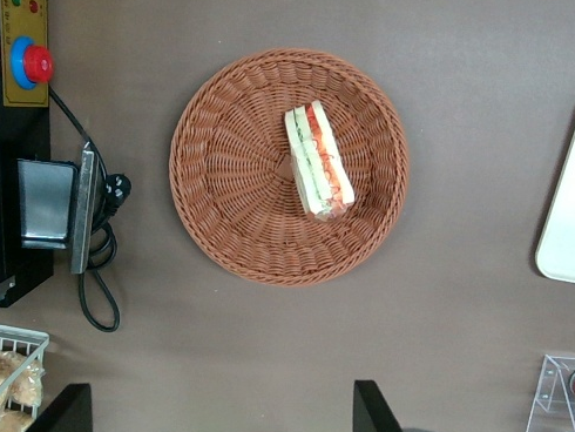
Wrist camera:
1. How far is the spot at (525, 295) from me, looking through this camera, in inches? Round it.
26 in
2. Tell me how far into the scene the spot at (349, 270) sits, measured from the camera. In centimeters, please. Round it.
58 cm
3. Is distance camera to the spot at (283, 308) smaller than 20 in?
no
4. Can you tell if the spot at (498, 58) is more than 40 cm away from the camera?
yes
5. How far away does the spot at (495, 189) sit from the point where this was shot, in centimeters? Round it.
62 cm
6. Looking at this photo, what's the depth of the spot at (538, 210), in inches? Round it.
25 in
